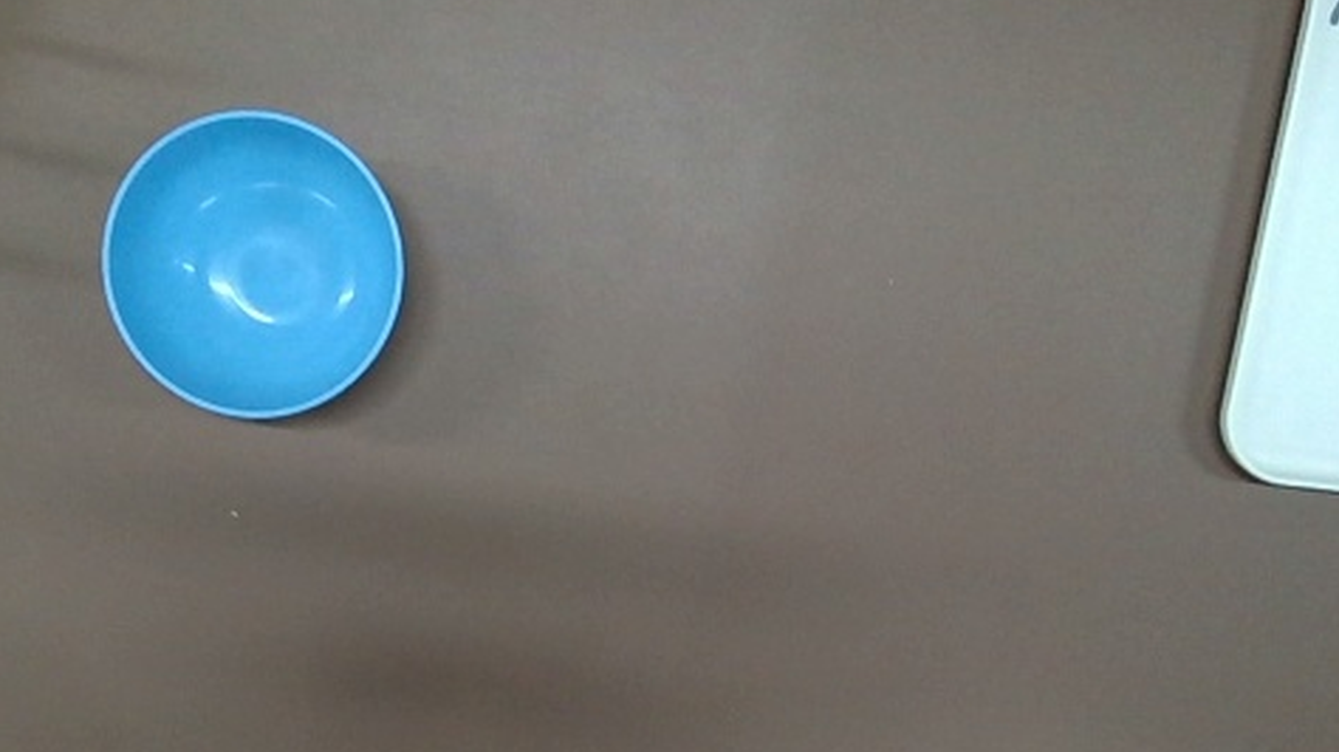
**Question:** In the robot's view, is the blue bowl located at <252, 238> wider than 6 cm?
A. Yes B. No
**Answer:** A.

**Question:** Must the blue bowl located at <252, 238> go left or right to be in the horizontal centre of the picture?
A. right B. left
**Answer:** A.

